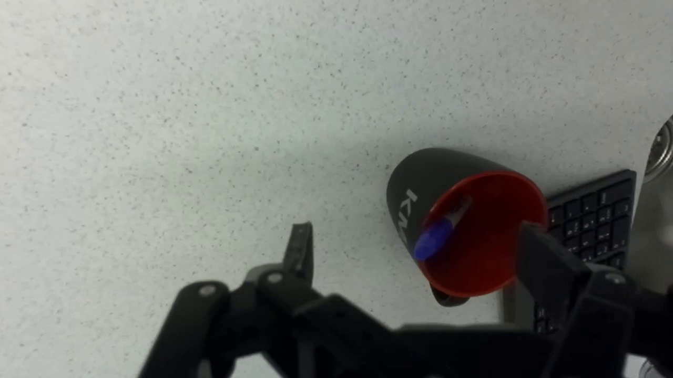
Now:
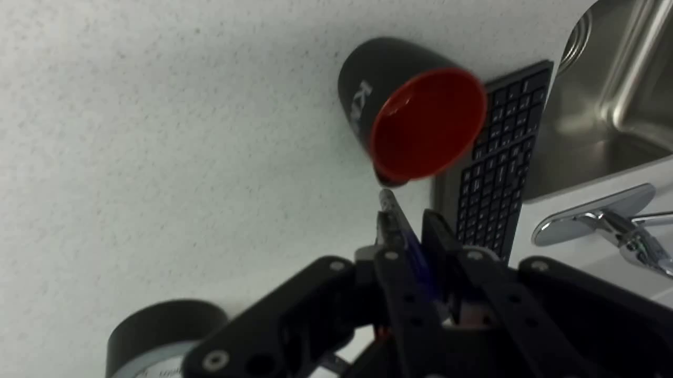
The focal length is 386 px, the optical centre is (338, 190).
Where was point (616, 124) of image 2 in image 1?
out of view
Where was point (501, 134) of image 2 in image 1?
[580, 249]
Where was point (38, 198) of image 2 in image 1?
[101, 298]
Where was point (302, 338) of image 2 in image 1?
on the gripper
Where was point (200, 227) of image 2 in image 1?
hidden
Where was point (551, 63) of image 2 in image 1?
[633, 172]
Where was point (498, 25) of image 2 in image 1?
[562, 136]
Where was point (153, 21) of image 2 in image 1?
[219, 142]
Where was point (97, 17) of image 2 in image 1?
[172, 140]
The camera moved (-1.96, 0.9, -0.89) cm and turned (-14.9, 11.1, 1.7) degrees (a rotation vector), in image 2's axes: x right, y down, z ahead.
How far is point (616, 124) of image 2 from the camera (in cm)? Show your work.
In image 1: out of view, so can't triangulate
Depth by eye: about 70.2 cm
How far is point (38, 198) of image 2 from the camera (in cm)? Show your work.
In image 1: (101, 298)
Lens distortion: small
Corrected for the turn = (101, 298) rotated by (14.9, -11.1, -1.7) degrees = (-1, 212)
Disparity in x = -1 - 38 = -39 px
Pixels from centre = -1 - 338 = -339 px
Depth = (focal length * move right - pixels from centre * move ahead) / disparity = (386 * (-1.96) - (-339) * (-0.89)) / (-39) = (-756.56 - 301.71) / (-39) = -1058.27 / (-39) = 27.1 cm
